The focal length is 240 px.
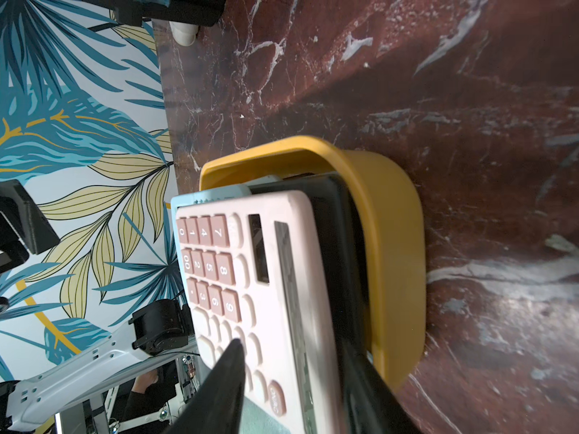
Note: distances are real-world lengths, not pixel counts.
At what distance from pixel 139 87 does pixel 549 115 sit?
840 mm

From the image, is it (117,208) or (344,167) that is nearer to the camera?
(344,167)

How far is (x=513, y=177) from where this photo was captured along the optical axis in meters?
0.11

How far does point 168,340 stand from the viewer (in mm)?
449

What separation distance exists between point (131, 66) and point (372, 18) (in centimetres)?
75.9

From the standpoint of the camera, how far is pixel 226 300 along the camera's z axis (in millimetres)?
147

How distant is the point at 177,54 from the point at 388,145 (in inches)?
20.27

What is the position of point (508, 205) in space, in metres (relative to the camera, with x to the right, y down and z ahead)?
(0.101, -0.005, 0.113)

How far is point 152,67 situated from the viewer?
0.69 metres

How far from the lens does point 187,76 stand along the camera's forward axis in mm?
458

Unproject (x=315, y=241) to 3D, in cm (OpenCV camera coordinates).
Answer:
(1.0, 0.9, 9.5)

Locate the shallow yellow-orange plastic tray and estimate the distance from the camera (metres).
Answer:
[392, 225], 0.107 metres

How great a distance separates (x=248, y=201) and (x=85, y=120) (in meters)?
0.75

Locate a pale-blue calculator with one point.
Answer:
(211, 197)

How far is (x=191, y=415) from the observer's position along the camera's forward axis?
2.41 inches

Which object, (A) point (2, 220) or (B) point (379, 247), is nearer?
(B) point (379, 247)

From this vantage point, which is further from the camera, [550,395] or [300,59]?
[300,59]

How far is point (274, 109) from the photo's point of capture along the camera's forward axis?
0.819 feet

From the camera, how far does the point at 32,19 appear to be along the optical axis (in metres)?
0.55
